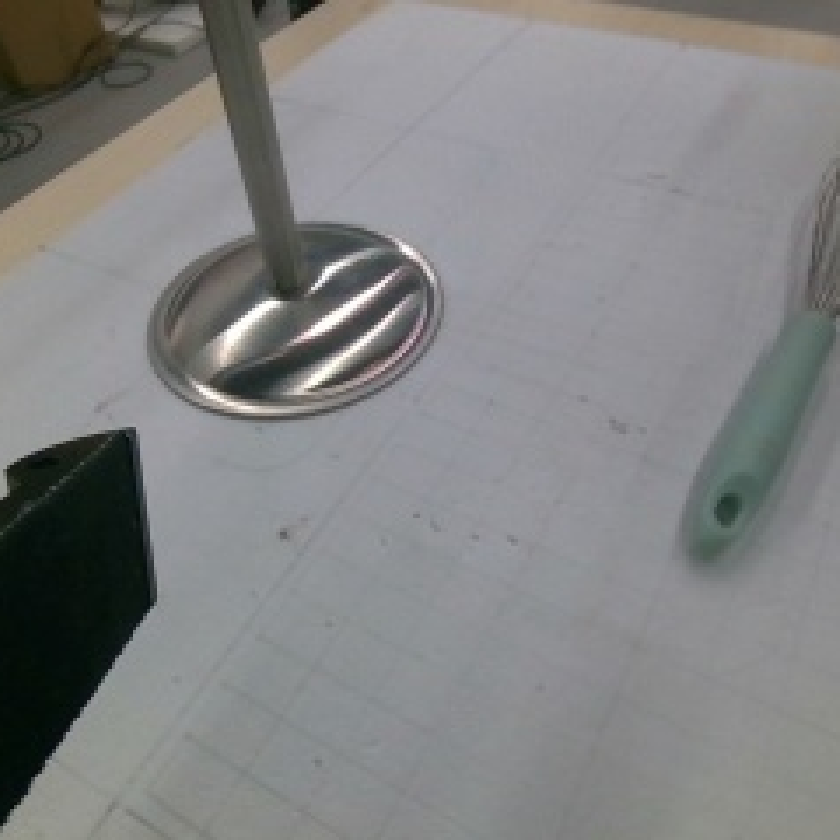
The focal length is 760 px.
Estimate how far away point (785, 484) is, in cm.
30.3
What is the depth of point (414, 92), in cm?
53.8
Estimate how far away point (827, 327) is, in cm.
32.6
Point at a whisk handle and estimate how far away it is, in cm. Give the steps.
Location: (733, 481)
Edges: (729, 419), (788, 449)
Apparent size = √((788 - 729)² + (449 - 419)²) = 66 px
Real size ≈ 2.4 cm
Distance from the camera = focal length × real size / apparent size = 760 × 2.4 / 66 = 27.6 cm
